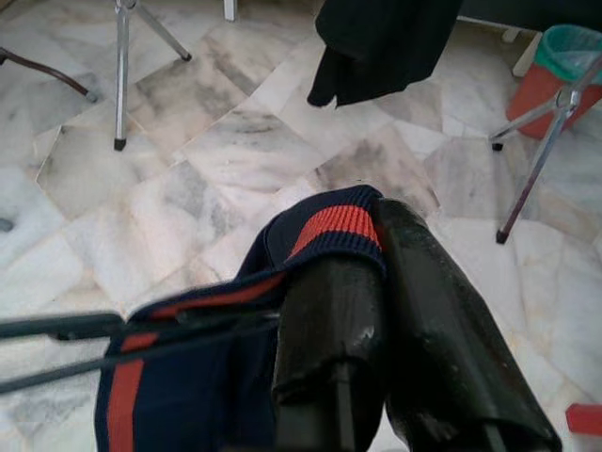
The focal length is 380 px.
How far away from the viewer does the surface at <490, 245> sit?
Answer:
100.8 cm
Estimate depth: the surface at <226, 251>.
Answer:
91.6 cm
Depth-wise, the surface at <245, 177> or the surface at <438, 131>: which comes first?
Answer:
The surface at <245, 177>
Could you check which is nearer to the camera, the surface at <497, 202> or the surface at <534, 325>?
Answer:
The surface at <534, 325>
How far away from the viewer does the surface at <102, 92> sit?
Answer:
115.8 cm
